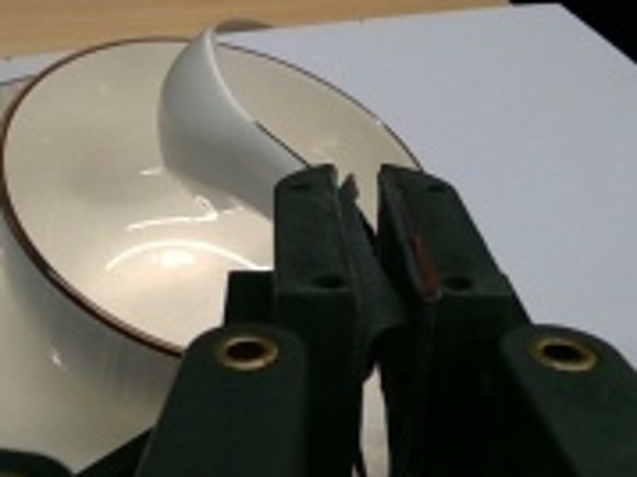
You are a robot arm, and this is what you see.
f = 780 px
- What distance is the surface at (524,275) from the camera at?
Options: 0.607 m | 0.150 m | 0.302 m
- 0.302 m
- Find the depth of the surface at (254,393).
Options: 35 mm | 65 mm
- 65 mm
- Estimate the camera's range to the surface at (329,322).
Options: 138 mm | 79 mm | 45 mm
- 79 mm
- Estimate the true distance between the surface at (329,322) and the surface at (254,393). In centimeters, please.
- 1.6 cm.
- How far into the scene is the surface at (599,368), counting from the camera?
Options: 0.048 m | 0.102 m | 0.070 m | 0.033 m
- 0.070 m
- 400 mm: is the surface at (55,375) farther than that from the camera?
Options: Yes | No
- No
